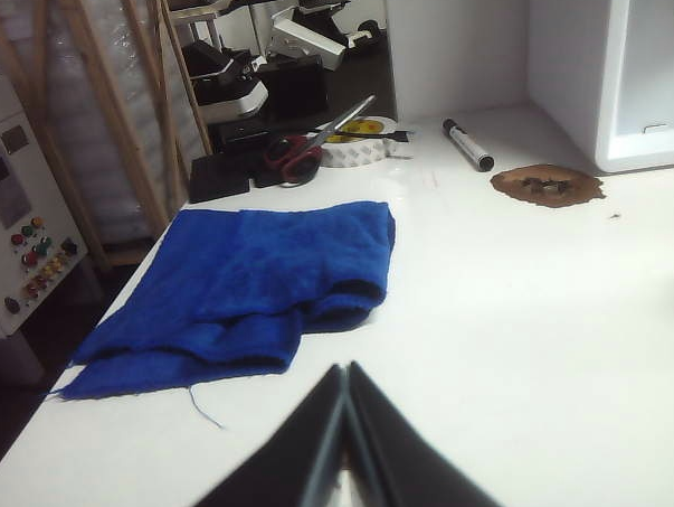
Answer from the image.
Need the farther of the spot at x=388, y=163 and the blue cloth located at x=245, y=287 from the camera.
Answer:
spot at x=388, y=163
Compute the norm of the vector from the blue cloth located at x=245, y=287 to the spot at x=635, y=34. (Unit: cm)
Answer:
41.6
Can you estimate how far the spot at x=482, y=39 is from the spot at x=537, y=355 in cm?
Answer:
52.1
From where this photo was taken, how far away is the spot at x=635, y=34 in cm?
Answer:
46.0
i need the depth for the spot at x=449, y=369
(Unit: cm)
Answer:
32.5
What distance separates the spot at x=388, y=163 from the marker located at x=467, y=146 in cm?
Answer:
9.7
